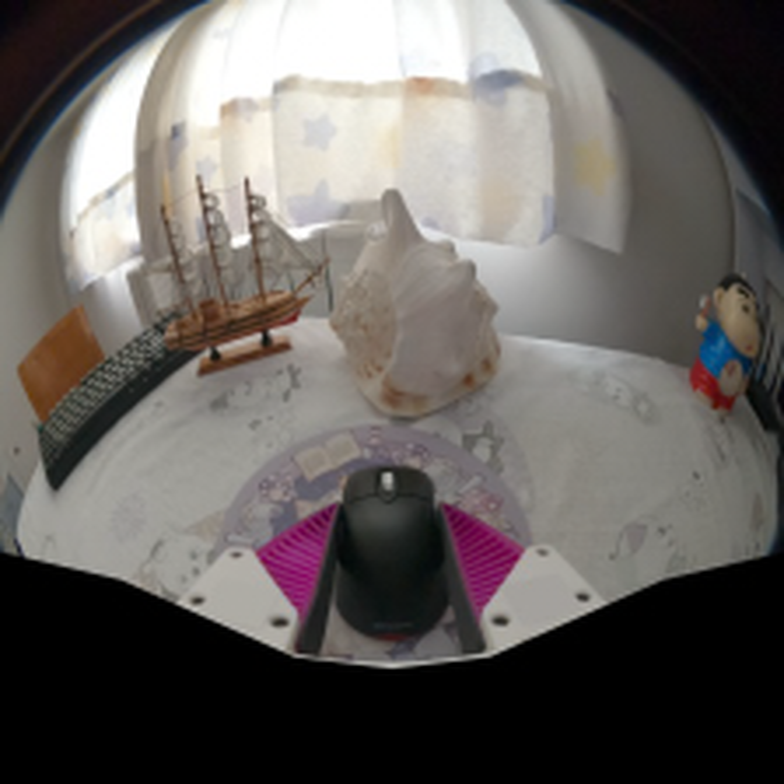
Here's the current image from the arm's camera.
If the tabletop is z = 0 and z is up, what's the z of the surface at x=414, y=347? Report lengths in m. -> 0.062
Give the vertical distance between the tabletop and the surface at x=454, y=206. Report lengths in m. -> 0.154
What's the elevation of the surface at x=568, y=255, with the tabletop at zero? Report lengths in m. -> 0.082
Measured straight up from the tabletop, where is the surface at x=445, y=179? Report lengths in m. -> 0.204
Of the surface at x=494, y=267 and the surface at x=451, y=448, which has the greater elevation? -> surface at x=494, y=267
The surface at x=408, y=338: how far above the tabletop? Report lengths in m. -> 0.069
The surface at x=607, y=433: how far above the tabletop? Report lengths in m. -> 0.000
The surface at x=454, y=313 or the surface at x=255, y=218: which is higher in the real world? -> surface at x=255, y=218
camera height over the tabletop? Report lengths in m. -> 0.199
